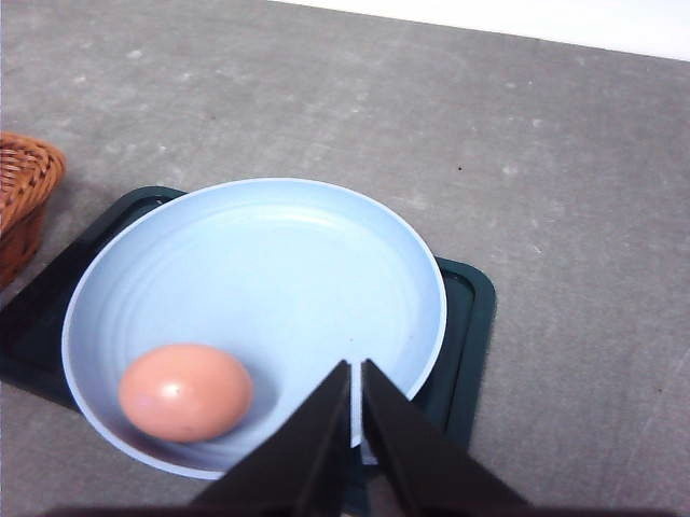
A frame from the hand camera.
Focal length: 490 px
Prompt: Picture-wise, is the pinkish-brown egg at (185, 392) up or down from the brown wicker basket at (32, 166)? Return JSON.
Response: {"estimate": "down"}

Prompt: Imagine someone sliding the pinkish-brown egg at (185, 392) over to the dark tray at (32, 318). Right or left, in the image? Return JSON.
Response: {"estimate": "left"}

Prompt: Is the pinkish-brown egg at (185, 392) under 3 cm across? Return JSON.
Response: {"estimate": false}

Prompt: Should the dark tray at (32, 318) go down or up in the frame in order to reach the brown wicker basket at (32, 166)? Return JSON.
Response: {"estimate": "up"}

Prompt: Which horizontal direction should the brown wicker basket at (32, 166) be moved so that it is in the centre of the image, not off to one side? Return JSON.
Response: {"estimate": "right"}

